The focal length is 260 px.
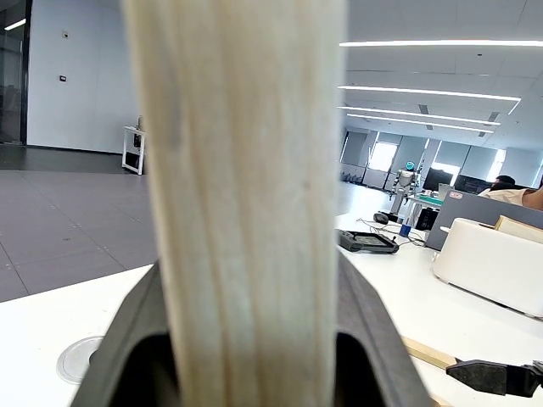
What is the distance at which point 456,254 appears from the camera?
0.680 metres

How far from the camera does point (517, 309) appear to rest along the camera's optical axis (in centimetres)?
61.5

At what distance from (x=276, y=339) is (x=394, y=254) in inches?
34.58

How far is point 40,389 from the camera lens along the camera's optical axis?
213 millimetres

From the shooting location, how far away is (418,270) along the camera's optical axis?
73.9 cm

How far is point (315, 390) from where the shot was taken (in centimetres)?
5.3

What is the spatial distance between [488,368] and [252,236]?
1.015 ft

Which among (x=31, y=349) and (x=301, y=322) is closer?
(x=301, y=322)

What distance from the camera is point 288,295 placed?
0.163ft

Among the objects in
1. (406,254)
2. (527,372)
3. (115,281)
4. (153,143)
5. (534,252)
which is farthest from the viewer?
(406,254)

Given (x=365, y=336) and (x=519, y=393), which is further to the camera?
(x=519, y=393)

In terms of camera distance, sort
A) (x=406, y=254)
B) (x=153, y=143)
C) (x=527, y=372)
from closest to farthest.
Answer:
(x=153, y=143)
(x=527, y=372)
(x=406, y=254)

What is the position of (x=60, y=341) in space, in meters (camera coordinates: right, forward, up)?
(-0.212, 0.263, -0.134)

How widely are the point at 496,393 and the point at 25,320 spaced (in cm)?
47.5

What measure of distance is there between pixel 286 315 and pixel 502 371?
0.302 meters

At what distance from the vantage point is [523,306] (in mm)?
608

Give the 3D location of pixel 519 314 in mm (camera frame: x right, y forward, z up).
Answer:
(615, 619, -250)

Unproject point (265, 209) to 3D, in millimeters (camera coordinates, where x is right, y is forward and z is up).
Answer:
(0, 48, 0)

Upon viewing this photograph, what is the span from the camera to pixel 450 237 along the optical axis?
0.699 meters

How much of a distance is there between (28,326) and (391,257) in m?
0.832

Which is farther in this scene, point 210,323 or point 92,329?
point 92,329

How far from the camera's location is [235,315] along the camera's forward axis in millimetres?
49

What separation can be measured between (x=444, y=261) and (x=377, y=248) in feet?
0.556
